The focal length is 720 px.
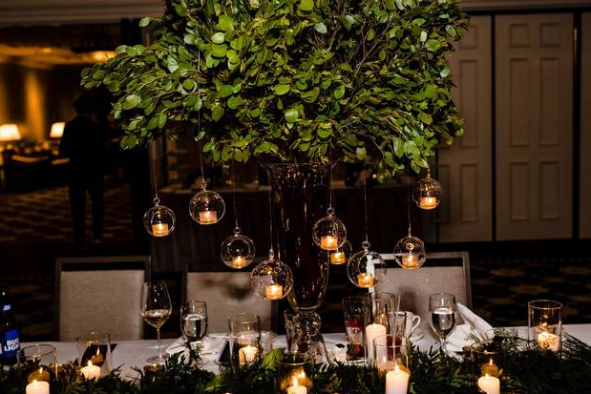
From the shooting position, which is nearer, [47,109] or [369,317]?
[369,317]

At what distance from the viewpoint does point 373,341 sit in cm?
178

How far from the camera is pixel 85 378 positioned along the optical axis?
1.84m

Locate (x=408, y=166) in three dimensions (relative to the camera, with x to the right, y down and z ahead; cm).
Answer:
(31, -9, 200)

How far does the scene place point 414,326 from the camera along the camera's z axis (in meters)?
2.08

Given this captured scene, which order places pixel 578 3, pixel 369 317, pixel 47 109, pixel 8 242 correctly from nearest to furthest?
pixel 369 317 < pixel 578 3 < pixel 8 242 < pixel 47 109

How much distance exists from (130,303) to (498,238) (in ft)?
15.9

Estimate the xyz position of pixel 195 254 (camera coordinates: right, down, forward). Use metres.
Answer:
(-0.79, 0.45, 5.68)

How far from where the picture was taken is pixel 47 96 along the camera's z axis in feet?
49.9

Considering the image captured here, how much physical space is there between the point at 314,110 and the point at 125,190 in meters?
12.1

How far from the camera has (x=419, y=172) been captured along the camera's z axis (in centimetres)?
188

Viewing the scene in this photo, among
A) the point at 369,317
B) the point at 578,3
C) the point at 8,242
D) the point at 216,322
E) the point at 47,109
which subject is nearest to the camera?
the point at 369,317

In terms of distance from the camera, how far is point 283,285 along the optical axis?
6.09 feet

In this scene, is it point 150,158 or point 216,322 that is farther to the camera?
point 150,158

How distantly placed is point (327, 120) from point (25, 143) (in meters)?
12.8

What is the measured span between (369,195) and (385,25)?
390 centimetres

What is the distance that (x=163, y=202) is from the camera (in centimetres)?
587

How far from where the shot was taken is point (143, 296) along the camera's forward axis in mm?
2112

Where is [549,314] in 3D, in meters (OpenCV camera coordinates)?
(0.69, 0.32, 1.95)

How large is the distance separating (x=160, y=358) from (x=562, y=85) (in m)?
5.66

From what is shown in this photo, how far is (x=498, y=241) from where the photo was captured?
6.92m

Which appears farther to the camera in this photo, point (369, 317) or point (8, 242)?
point (8, 242)

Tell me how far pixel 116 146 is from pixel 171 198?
8732 mm
